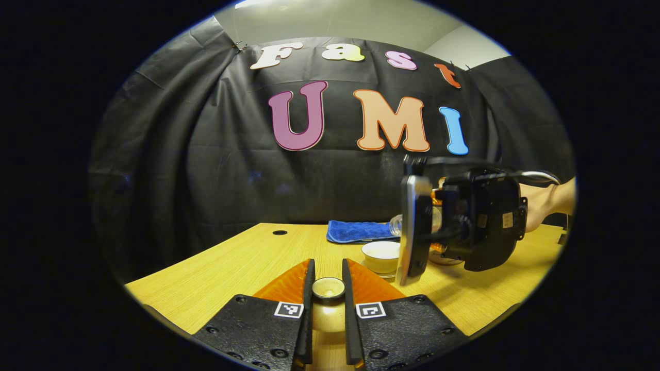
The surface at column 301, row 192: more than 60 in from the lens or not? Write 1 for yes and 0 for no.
0
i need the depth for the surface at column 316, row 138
55.4 cm, roughly.
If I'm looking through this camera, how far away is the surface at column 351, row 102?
About 59.1 cm.
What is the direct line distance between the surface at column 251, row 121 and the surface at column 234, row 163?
Somewhere around 21.5 cm.
